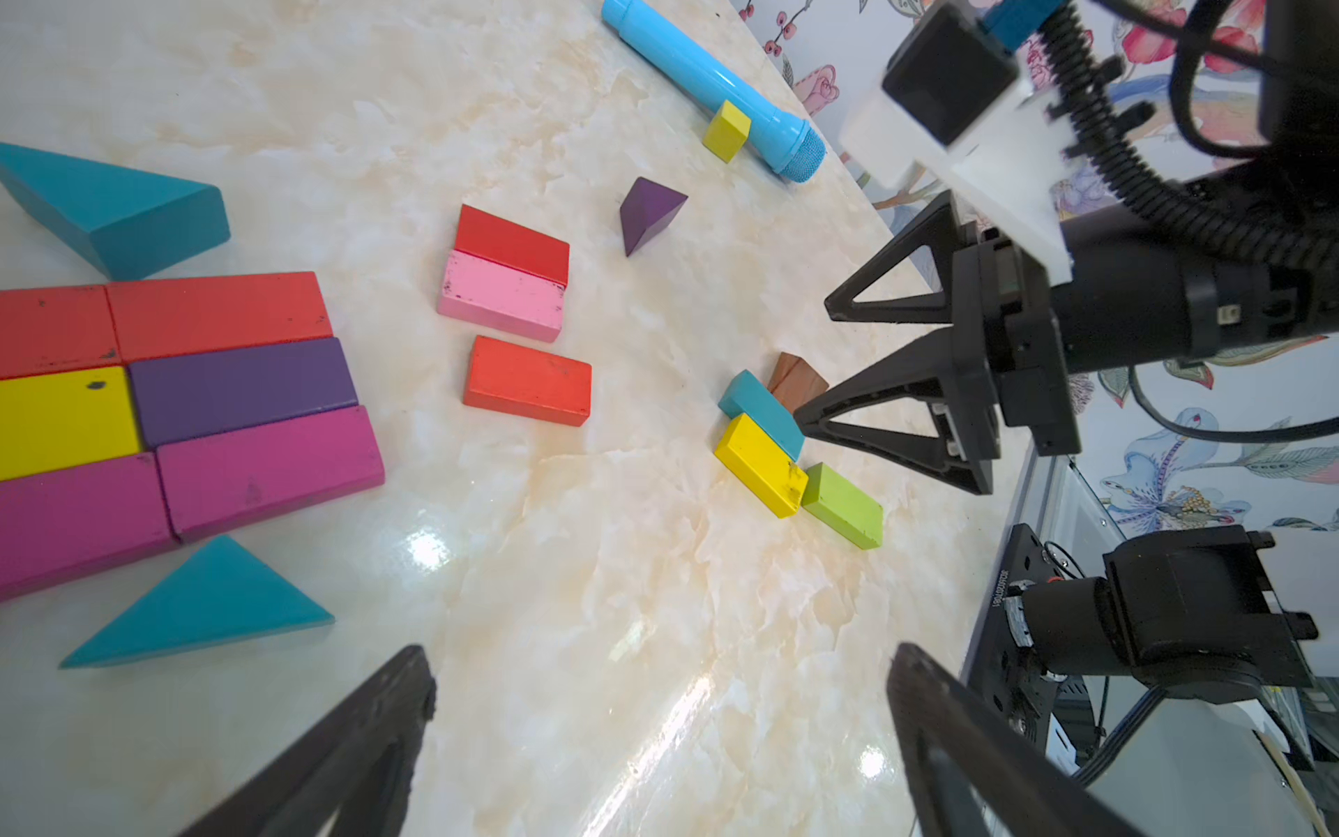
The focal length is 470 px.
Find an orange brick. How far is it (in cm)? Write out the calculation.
Position in the image: (528, 381)
Endpoints: (467, 369), (590, 395)
Apparent span = √((590 - 467)² + (395 - 369)²) = 126 px
Physical span ≈ 5.9 cm
Depth = focal length × physical span / apparent span = 470 × 5.9 / 126 = 22.0 cm
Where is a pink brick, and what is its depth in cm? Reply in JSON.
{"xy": [503, 298], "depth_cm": 24.2}
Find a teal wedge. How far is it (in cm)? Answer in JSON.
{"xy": [116, 209], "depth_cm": 15.8}
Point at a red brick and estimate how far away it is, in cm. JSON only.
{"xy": [513, 244], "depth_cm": 25.6}
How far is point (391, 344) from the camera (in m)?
0.218
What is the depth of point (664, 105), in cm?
41.5
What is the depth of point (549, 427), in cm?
24.3
